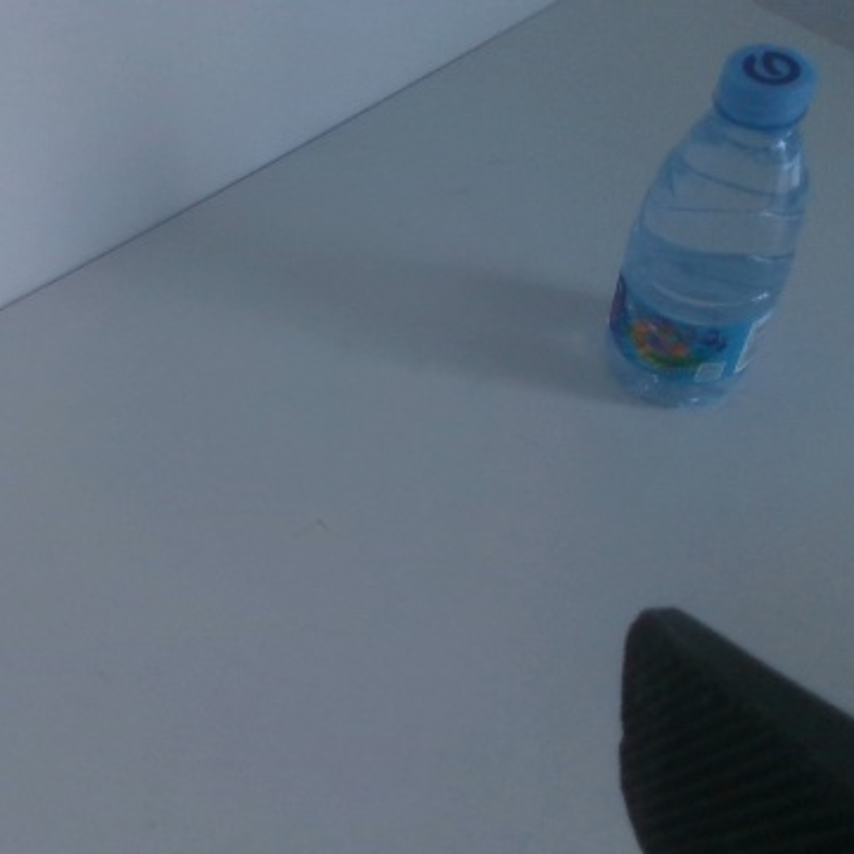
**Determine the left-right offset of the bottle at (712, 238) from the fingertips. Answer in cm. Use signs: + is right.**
16.9

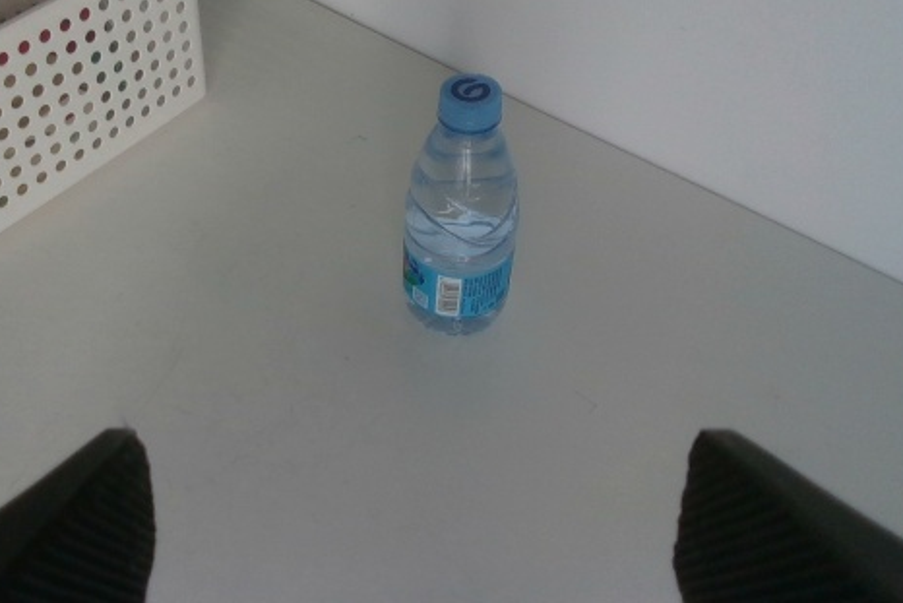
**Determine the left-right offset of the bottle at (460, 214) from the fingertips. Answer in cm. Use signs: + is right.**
3.9

